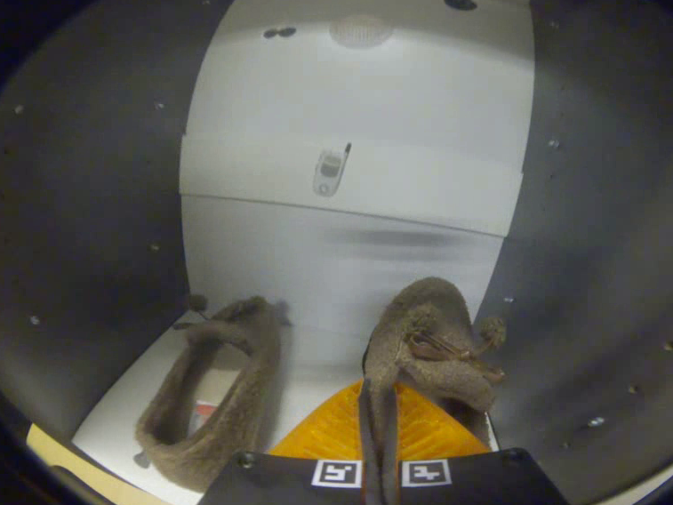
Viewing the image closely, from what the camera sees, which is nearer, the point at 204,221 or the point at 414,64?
the point at 414,64

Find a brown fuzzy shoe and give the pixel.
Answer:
[428,333]

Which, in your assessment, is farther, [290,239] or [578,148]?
[290,239]

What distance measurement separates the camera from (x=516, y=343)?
199mm

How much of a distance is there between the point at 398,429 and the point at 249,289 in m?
0.27

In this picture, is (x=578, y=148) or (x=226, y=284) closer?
(x=578, y=148)

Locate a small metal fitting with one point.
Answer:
(332, 172)

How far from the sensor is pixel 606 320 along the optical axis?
0.337 ft

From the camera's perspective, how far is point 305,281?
314mm

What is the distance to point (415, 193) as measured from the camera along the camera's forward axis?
26.6 centimetres

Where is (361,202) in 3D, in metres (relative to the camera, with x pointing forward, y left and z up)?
(0.276, -0.023, 0.056)

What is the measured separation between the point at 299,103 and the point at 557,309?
0.30m

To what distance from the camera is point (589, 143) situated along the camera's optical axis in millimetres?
129

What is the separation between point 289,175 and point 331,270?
0.12 m

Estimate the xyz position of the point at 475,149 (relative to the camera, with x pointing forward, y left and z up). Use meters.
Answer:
(0.242, -0.129, 0.116)

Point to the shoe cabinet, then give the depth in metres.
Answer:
(339, 262), 0.301 metres

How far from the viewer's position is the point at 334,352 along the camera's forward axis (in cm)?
29.1

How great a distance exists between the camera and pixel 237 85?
0.25 metres

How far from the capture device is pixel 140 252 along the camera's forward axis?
24.2 centimetres

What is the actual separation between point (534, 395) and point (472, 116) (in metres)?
0.28
